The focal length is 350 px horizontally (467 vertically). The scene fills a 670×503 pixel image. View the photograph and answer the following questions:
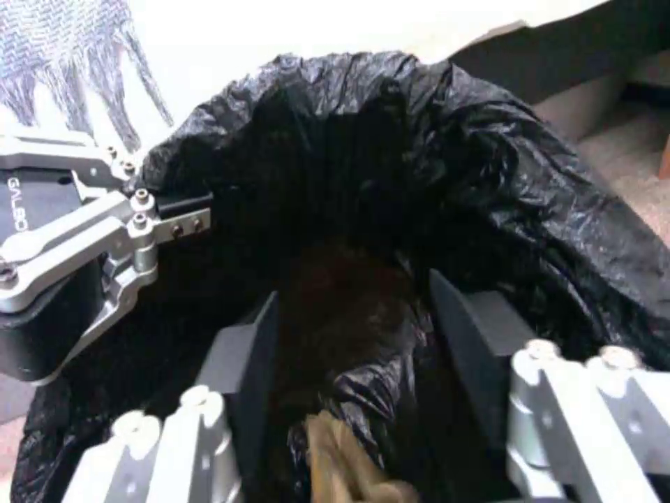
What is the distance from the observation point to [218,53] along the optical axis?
0.42 m

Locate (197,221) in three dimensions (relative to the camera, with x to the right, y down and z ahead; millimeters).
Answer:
(-62, -8, 155)

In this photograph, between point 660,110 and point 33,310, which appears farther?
point 660,110

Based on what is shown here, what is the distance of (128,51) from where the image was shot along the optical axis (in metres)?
0.39

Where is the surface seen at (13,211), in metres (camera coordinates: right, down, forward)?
(-0.122, -0.010, 0.129)

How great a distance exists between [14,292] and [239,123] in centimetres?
9.1

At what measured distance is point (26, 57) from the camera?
1.193 ft

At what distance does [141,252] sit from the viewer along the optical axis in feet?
0.48

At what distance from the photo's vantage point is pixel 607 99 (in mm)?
805

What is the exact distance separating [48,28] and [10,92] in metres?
0.07

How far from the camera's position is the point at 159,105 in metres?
0.41

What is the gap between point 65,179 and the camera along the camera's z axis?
0.15 m

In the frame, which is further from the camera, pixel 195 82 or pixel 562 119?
pixel 562 119

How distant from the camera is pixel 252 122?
0.15 meters

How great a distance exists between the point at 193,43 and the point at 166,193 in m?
0.32

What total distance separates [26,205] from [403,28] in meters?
0.48

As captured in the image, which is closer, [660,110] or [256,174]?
[256,174]
